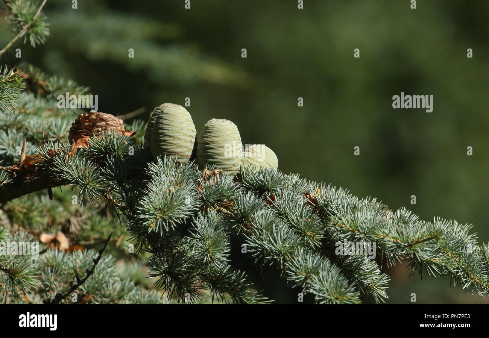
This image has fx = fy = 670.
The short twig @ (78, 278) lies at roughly 61.3 centimeters from the camera.
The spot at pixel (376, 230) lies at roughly 55.5 centimeters from the camera.
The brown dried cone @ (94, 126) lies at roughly 64.7 centimeters from the camera.
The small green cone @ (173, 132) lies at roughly 61.0 centimeters from the camera.
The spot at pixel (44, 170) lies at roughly 60.4 centimeters from the camera.
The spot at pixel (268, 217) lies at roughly 57.3 centimeters from the camera.
